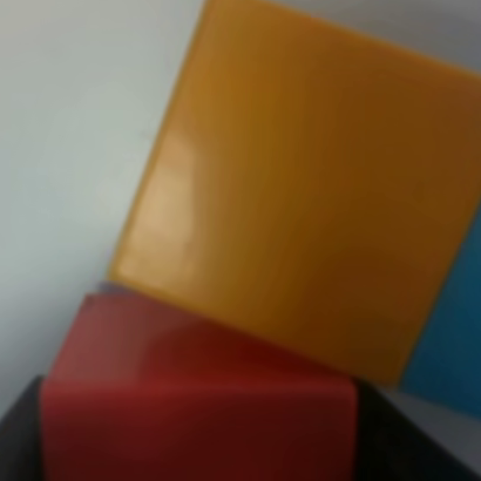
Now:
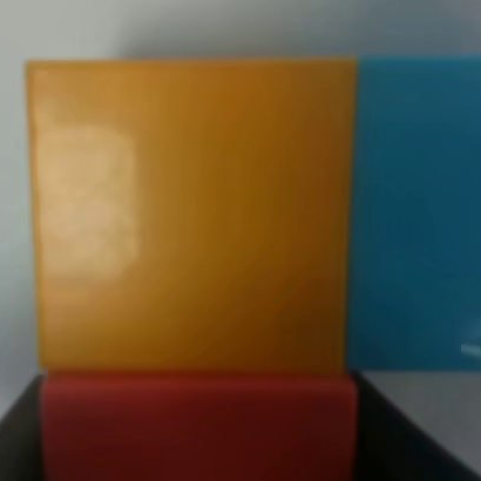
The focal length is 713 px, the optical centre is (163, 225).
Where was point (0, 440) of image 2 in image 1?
on the gripper
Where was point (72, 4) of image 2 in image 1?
out of view
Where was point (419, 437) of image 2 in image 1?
on the gripper
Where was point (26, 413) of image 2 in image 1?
on the gripper
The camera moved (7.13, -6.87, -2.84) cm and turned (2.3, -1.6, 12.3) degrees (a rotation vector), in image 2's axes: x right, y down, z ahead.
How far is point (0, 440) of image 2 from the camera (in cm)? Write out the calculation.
Same point in image 1: it moves with the camera, so can't triangulate
Depth by eye ≈ 10.3 cm
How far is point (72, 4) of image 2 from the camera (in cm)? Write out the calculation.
Same point in image 1: out of view, so can't triangulate
Depth by eye ≈ 15.5 cm
